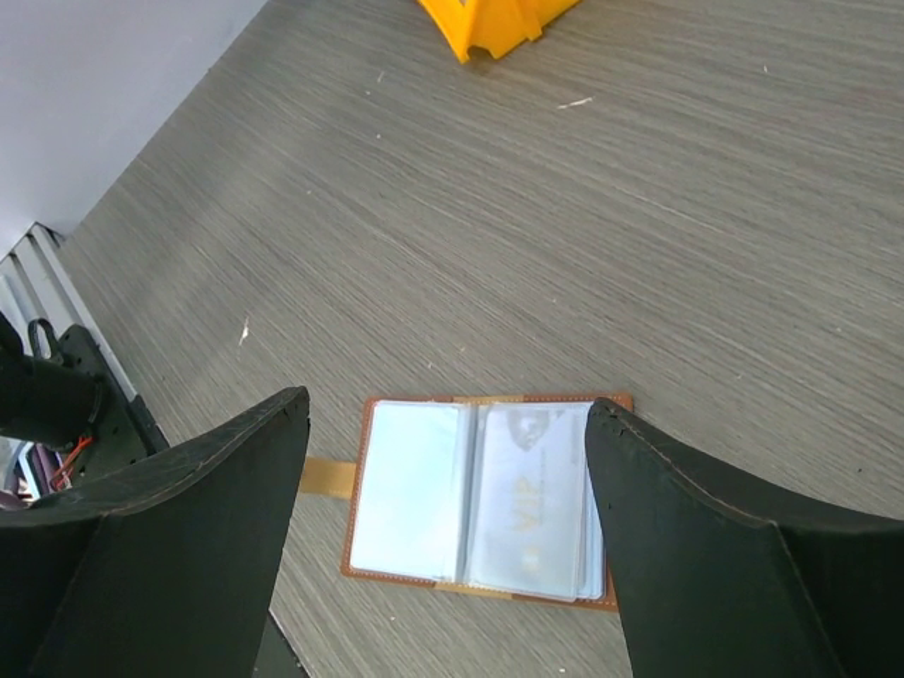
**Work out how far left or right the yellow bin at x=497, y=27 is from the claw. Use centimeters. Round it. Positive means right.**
+3

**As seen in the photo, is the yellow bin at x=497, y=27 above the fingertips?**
yes

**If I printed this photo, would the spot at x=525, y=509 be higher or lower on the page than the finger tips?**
lower

